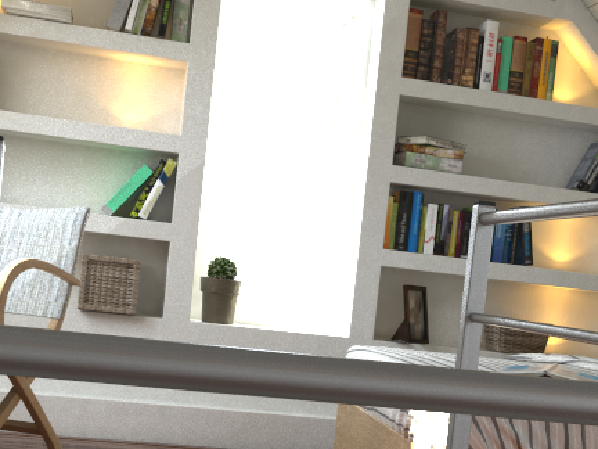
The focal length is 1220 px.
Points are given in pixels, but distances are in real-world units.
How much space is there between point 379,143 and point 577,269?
1023 millimetres

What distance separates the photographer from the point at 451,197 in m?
4.93

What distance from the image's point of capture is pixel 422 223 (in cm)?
475

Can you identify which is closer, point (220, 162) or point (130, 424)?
point (130, 424)

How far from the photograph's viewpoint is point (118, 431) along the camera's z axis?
175 inches

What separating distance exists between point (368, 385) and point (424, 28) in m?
4.42

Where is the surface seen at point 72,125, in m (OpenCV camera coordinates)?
(-0.80, -0.34, 4.54)

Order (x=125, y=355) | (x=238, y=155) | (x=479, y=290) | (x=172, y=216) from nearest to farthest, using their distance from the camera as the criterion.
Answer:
(x=125, y=355) → (x=479, y=290) → (x=172, y=216) → (x=238, y=155)

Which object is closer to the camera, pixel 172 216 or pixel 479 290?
pixel 479 290

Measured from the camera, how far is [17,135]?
15.3 feet

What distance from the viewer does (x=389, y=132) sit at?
470 centimetres

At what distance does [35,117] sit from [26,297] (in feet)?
3.82

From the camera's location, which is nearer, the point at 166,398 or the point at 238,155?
the point at 166,398

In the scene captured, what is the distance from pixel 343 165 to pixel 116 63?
0.93 meters

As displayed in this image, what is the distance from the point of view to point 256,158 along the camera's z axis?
16.4 feet

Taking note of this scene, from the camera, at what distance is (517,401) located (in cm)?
44

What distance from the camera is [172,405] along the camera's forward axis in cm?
448

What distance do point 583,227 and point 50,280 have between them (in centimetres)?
239

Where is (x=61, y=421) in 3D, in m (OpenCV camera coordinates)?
(-0.84, 0.71, 4.43)

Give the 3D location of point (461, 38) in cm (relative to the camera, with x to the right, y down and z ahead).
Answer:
(63, -72, 479)

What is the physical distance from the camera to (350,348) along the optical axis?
4194 mm

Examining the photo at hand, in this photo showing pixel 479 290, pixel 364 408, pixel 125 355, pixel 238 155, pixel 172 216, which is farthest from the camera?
pixel 238 155

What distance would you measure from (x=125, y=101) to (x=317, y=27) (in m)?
0.84
